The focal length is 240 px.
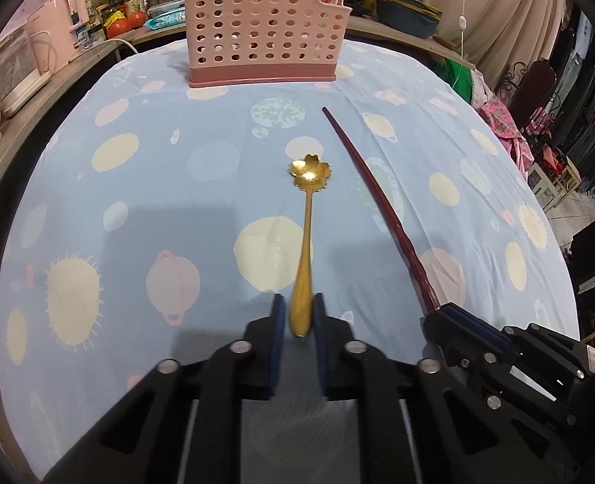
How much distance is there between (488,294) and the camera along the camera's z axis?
141 mm

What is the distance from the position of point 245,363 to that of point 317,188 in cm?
12.4

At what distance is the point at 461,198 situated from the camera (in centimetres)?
18.1

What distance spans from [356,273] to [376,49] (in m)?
0.517

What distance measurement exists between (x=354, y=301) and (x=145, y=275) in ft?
0.407

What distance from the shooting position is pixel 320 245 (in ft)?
0.478

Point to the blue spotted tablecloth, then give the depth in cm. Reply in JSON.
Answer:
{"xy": [159, 202], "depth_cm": 14.7}

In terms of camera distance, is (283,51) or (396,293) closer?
(396,293)

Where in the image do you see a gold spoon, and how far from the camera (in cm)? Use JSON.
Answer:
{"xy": [307, 226], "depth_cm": 15.0}

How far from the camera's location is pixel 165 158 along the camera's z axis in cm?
16.5

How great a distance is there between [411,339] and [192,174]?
0.598 feet

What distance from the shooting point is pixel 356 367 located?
7.3cm

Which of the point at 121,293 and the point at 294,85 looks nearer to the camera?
the point at 121,293

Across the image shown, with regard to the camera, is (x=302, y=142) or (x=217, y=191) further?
(x=302, y=142)

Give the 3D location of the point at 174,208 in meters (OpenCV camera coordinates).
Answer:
(-0.082, -0.022, 0.146)

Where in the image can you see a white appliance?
(10,80)

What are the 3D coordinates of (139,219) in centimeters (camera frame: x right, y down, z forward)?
(-10.7, -1.5, 13.9)

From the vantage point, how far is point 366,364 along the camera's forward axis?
0.070 meters

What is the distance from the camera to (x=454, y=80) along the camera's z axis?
621 millimetres

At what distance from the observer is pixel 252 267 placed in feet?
0.440
